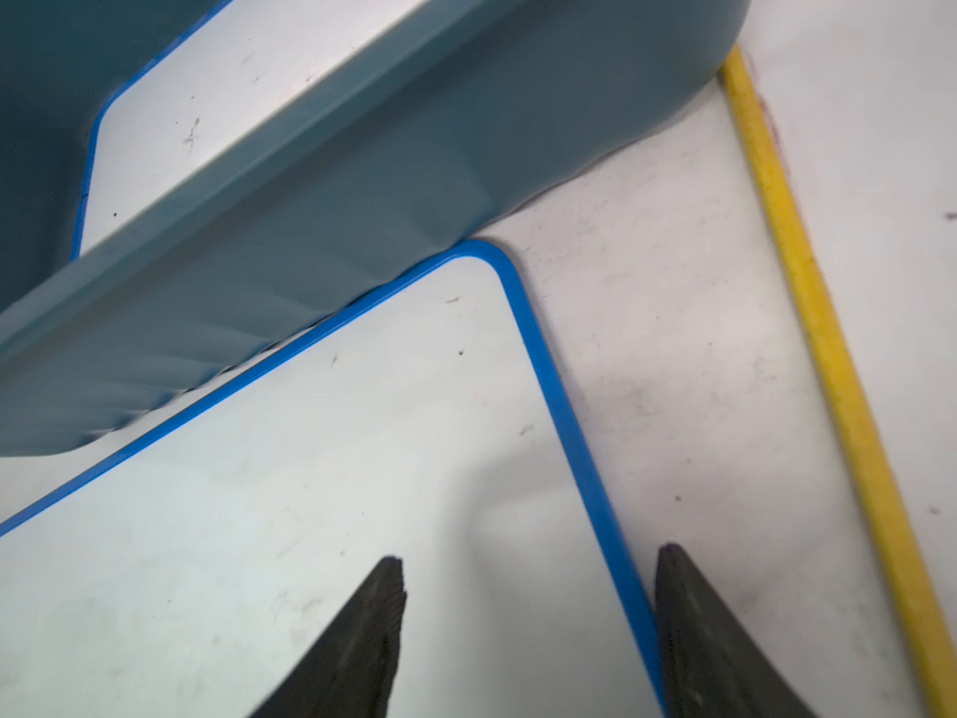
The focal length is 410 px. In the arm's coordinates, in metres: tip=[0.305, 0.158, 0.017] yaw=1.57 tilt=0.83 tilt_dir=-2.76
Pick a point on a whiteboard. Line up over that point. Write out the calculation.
Whiteboard: pixel (151, 594)
Spot straight below the gripper: (540, 578)
Error right in the picture ≈ -0.150 m
Error up in the picture ≈ -0.015 m
Picture right, in the arm's axes = (cos(yaw), sin(yaw)) = (cos(1.57), sin(1.57)) = (0.001, 1.000)
Picture up, in the arm's axes = (-sin(yaw), cos(yaw)) = (-1.000, 0.001)
Move = error right * picture right + error up * picture up = -0.150 * (0.001, 1.000) + (-0.015) * (-1.000, 0.001) = (0.015, -0.150) m
Target = tip + move = (0.305, 0.158) + (0.015, -0.150) = (0.320, 0.008) m
Length of the move = sqrt(0.015^2 + (-0.150)^2) = 0.151 m
Lined up already (within 0.02 m)? 0.151 >= 0.02, so no
